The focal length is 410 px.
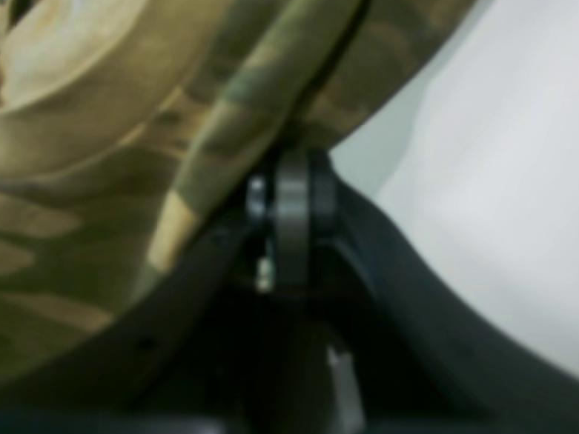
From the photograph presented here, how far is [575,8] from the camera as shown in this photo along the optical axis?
84 mm

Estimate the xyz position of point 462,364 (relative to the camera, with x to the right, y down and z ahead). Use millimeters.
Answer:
(23, 20, 54)

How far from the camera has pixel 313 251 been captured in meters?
0.092

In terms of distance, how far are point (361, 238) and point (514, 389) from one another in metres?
0.038

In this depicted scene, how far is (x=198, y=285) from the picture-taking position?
0.072 m

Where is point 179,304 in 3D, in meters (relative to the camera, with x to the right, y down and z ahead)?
(-0.018, 0.014, 0.067)

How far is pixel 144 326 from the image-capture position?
0.202 ft

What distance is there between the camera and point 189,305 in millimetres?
66

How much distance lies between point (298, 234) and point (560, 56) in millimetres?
70

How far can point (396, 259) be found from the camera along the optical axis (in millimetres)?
76

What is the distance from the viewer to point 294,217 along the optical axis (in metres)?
0.090

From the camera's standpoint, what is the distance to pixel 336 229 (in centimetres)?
8.9

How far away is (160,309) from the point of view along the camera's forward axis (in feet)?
0.216

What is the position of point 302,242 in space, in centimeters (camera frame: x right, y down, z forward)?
(0.3, 0.6, 9.1)
